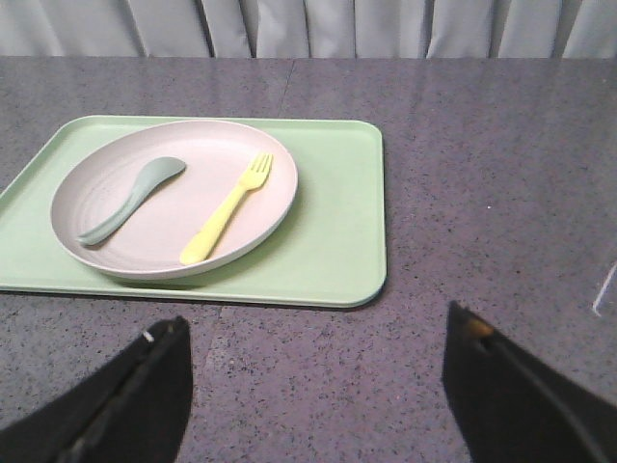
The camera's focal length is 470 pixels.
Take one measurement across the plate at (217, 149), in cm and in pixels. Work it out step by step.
True size ~ 21.9 cm
Edges: (54, 230), (296, 169)
Apparent size = sqrt((296 - 54)**2 + (230 - 169)**2) = 250 px
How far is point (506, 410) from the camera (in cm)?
8.4
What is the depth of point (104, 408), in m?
0.076
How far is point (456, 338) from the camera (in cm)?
10.6
